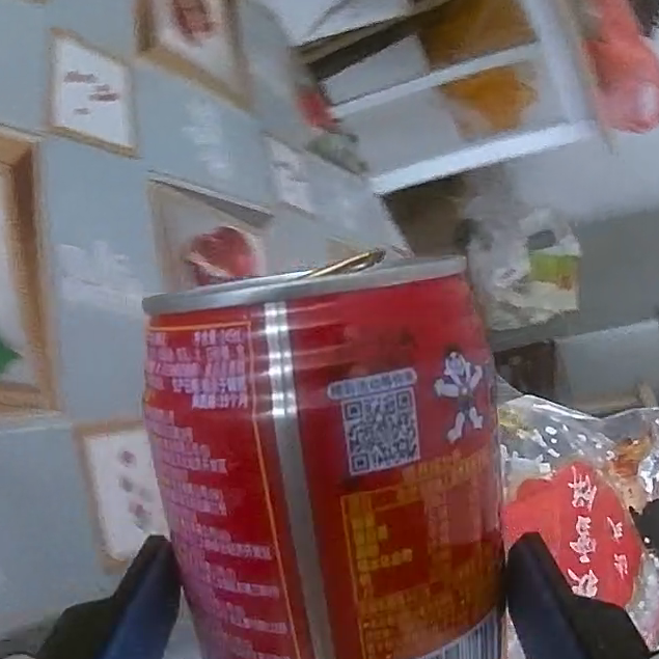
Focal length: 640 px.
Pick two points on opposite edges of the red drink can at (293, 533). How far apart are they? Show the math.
Actual size: about 5.5 cm
Edges: (175, 550), (500, 504)
Size in the image = sqrt((500 - 175)^2 + (550 - 504)^2) = 328 px
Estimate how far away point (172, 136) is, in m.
0.356
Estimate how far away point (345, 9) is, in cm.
124.6
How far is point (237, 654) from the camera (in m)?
0.100
